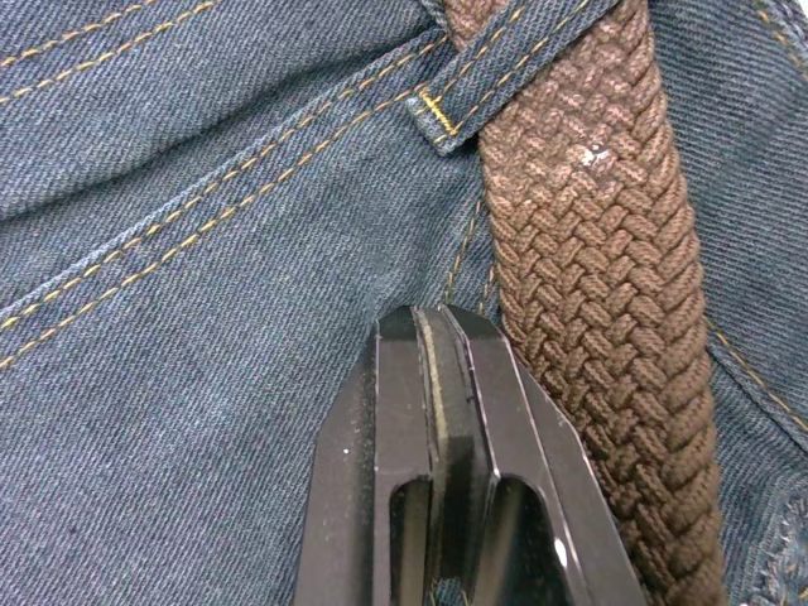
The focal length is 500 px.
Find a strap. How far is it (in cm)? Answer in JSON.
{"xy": [606, 317], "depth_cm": 8.0}
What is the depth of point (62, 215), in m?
0.090
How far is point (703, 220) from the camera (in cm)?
9.3
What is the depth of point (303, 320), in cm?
9.5
